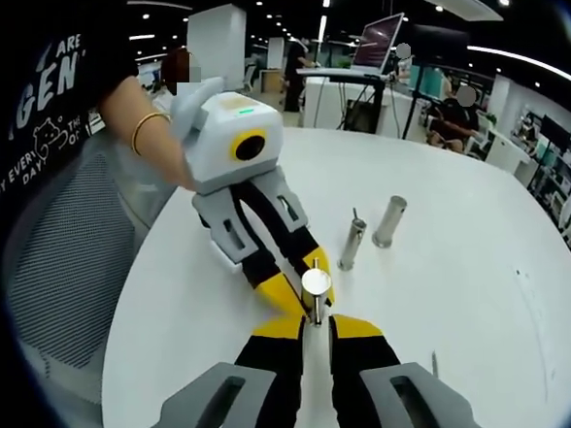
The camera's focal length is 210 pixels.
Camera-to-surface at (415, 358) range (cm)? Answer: 12.4 centimeters
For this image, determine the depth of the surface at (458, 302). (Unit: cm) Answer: 15.6 centimeters
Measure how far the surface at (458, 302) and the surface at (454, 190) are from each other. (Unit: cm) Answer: 28.2 centimeters
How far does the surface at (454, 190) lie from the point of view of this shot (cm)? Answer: 32.7 centimeters
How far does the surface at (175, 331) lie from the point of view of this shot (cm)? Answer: 15.3 centimeters
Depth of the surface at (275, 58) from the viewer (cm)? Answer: 387.0 centimeters
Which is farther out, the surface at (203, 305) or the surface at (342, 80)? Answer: the surface at (342, 80)
